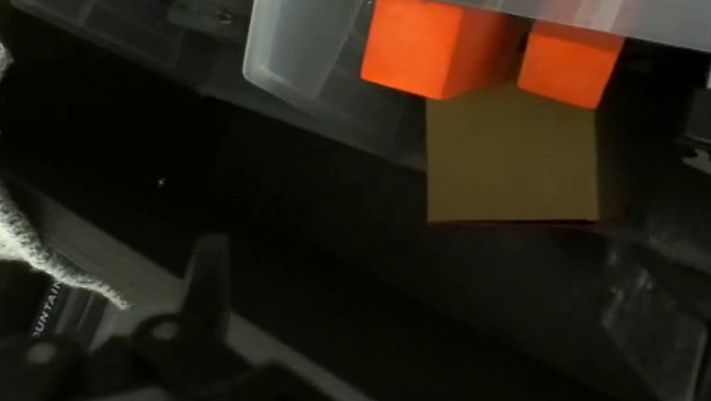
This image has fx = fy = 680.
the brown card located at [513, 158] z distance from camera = 40 centimeters
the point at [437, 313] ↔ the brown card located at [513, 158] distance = 27 centimeters
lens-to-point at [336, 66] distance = 45 centimeters
